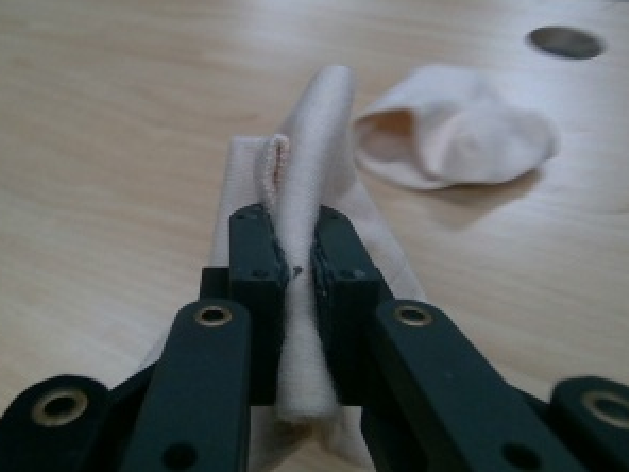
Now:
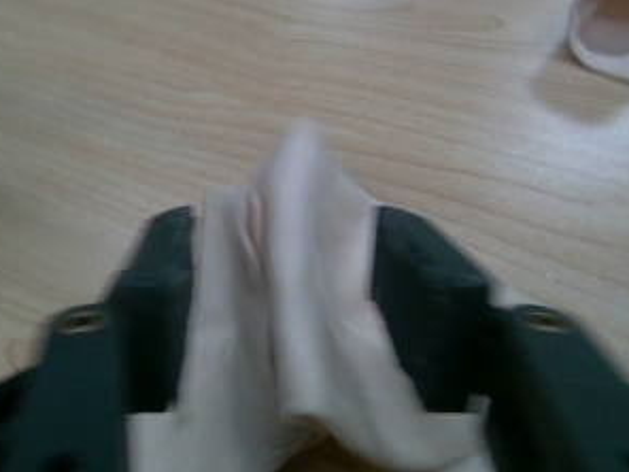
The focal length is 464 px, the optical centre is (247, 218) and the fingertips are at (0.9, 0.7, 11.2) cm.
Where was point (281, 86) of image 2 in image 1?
[146, 181]
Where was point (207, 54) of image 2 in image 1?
[93, 152]
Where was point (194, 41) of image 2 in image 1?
[84, 141]
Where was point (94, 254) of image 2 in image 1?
out of view
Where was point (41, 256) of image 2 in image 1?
out of view
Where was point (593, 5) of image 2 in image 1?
[371, 125]
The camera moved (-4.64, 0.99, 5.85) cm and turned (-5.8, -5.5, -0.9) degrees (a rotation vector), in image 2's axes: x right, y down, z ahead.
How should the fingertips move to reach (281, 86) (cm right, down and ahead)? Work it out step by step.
Match in image 1: (146, 181)
Lens distortion: small
Without the rotation = (146, 181) rotated by (5.8, 5.5, 0.9) degrees = (192, 133)
Parallax in x = 192 - 281 = -89 px
Pixels from centre = 192 - 247 = -55 px
Depth = (focal length * move right - pixels from centre * move ahead) / parallax = (464 * (-4.64) - (-55) * 5.85) / (-89) = (-2152.96 - (-321.75)) / (-89) = -1831.21 / (-89) = 20.6 cm
Right of the camera = (x - centre x) * depth / focal length = (281 - 247) * 20.6 / 464 = 1.5 cm
Down from the camera = (y - centre y) * depth / focal length = (86 - 218) * 20.6 / 464 = -5.9 cm
From the fingertips = (right, down, depth) - fingertips = (1.5, -5.9, 20.6) - (0.9, 0.7, 11.2) = (0.6, -6.6, 9.4) cm
Between the fingers? no
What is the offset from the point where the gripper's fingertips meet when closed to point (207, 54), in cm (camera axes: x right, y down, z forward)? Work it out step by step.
Match in image 1: (93, 152)
Lens distortion: small
Without the rotation = (93, 152) rotated by (5.8, 5.5, 0.9) degrees = (140, 104)
Parallax in x = 140 - 207 = -67 px
Pixels from centre = 140 - 247 = -107 px
Depth = (focal length * move right - pixels from centre * move ahead) / parallax = (464 * (-4.64) - (-107) * 5.85) / (-67) = (-2152.96 - (-625.95)) / (-67) = -1527.01 / (-67) = 22.8 cm
Right of the camera = (x - centre x) * depth / focal length = (207 - 247) * 22.8 / 464 = -2.0 cm
Down from the camera = (y - centre y) * depth / focal length = (54 - 218) * 22.8 / 464 = -8.1 cm
From the fingertips = (right, down, depth) - fingertips = (-2.0, -8.1, 22.8) - (0.9, 0.7, 11.2) = (-2.9, -8.8, 11.6) cm
Between the fingers? no
